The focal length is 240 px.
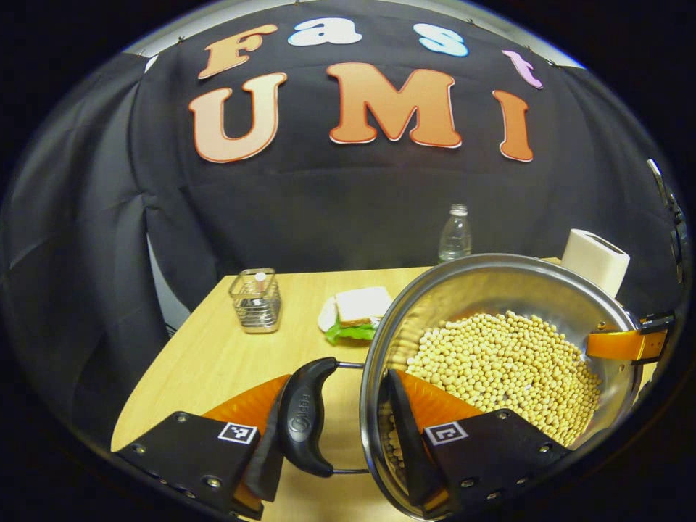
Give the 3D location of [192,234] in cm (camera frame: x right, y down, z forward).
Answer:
(-42.4, -8.5, 52.9)

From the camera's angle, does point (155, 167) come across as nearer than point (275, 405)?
No

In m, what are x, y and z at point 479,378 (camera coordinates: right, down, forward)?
(0.111, 0.109, 0.147)

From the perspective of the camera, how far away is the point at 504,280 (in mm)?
193

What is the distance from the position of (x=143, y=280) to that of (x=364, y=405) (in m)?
0.57

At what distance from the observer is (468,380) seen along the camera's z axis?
0.15m

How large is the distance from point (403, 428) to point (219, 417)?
7.9cm

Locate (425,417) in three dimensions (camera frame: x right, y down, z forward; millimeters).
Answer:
(35, 78, 76)

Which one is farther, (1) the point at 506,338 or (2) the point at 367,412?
(1) the point at 506,338

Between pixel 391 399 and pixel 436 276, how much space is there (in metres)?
0.11

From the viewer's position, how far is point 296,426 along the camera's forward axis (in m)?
0.08

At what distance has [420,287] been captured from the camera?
16.5cm

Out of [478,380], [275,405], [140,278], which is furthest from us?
[140,278]

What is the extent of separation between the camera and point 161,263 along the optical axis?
0.44 metres

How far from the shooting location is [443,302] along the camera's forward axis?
0.19 meters

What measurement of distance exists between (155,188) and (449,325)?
670 millimetres

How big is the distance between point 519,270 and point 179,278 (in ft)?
2.28

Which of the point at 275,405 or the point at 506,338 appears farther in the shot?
the point at 506,338

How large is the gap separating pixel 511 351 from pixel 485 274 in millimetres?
90

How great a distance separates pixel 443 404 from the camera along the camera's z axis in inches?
3.34

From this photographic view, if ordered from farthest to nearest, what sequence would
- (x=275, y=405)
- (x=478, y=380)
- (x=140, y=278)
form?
1. (x=140, y=278)
2. (x=478, y=380)
3. (x=275, y=405)

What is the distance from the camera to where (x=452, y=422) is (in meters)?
0.06

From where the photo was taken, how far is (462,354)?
16.9 cm
